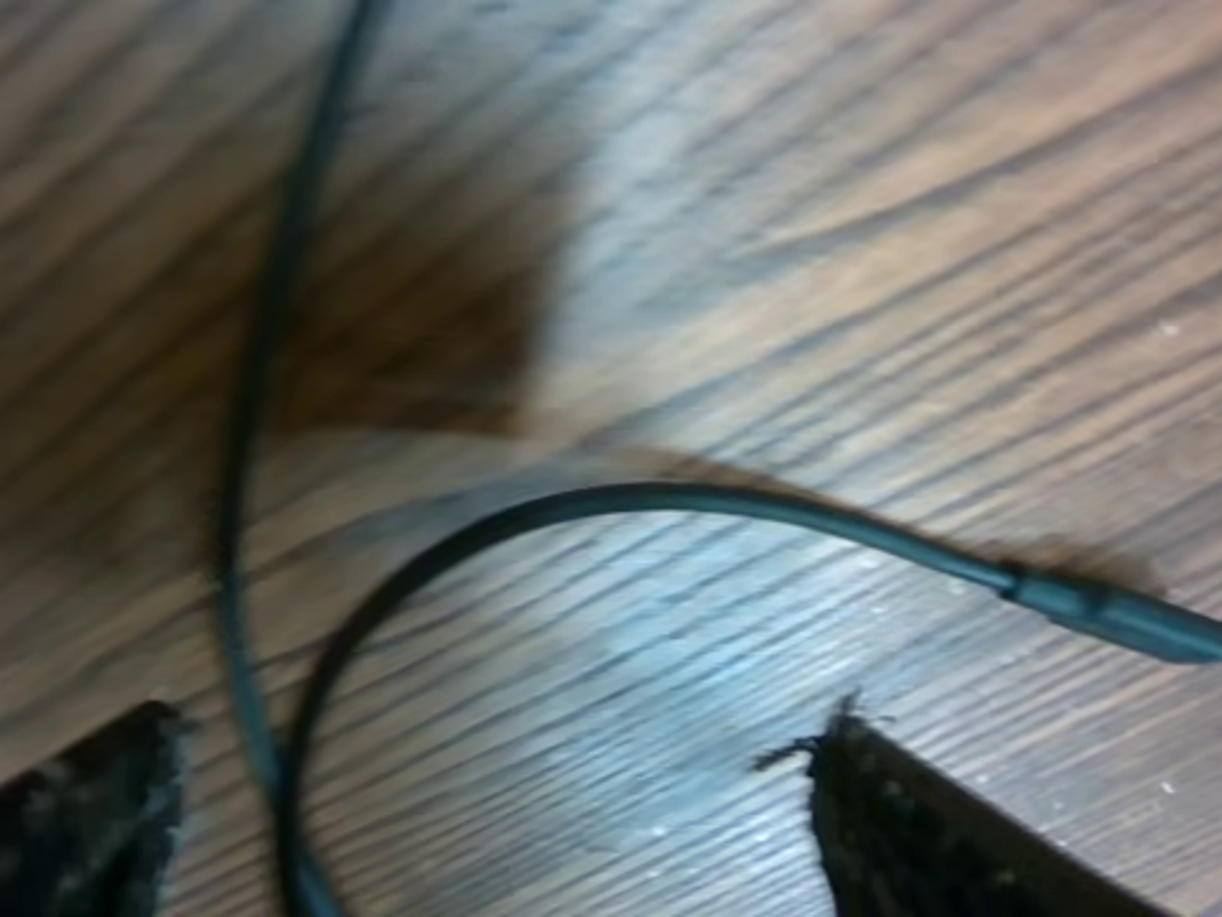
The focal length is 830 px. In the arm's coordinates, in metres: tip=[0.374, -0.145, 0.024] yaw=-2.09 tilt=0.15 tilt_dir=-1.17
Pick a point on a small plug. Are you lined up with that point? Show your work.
Small plug: at (1098, 610)
Going straight down, the gripper lands at: (482, 611)
Offset right in the picture ≈ 0.101 m
Offset up in the picture ≈ -0.003 m
Picture right, in the arm's axes = (cos(yaw), sin(yaw)) = (cos(-2.09), sin(-2.09)) = (-0.496, -0.868)
Picture up, in the arm's axes = (-sin(yaw), cos(yaw)) = (0.868, -0.496)
Move = offset right · picture right + offset up · picture up = 0.101 · (-0.496, -0.868) + (-0.003) · (0.868, -0.496) = (-0.053, -0.086) m
Target = tip + move = (0.374, -0.145) + (-0.053, -0.086) = (0.321, -0.231) m
Distance to move = √((-0.053)² + (-0.086)²) = 0.101 m
Lined up (within 0.02 m)? 0.101 ≥ 0.02, so no
